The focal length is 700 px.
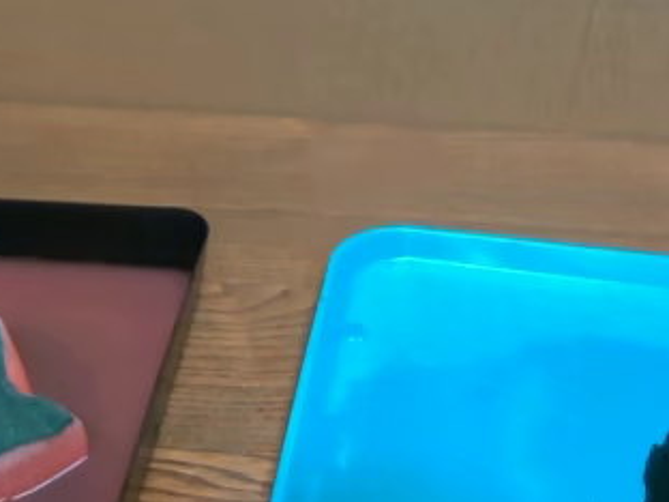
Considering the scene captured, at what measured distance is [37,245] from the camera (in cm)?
39.7

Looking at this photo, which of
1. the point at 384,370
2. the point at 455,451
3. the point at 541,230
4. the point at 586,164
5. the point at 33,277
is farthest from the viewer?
the point at 586,164

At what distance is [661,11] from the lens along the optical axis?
556 millimetres

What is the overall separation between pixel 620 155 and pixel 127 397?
439mm

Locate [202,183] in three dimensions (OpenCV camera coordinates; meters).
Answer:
(-0.096, -0.049, 0.502)

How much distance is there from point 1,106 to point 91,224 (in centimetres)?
29.4

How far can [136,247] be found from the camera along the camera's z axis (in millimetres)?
396

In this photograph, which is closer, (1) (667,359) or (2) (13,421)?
(2) (13,421)

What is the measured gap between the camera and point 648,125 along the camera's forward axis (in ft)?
1.988

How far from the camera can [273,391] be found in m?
0.333

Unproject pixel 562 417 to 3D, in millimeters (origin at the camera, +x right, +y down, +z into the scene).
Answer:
(104, 76, 326)

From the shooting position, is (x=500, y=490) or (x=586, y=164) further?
(x=586, y=164)

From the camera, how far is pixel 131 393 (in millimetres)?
321

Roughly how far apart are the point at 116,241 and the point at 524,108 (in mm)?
376

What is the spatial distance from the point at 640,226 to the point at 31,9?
52.0 centimetres

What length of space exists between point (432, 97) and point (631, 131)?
177mm

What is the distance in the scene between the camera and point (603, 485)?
29.5 centimetres

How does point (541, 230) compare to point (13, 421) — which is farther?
point (541, 230)

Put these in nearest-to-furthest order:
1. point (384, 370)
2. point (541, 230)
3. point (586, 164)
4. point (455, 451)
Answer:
point (455, 451), point (384, 370), point (541, 230), point (586, 164)

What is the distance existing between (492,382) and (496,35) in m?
0.340

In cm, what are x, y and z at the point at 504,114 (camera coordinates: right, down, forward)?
(14.8, -11.9, 60.8)

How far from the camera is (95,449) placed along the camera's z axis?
294 mm

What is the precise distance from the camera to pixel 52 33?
59.4cm
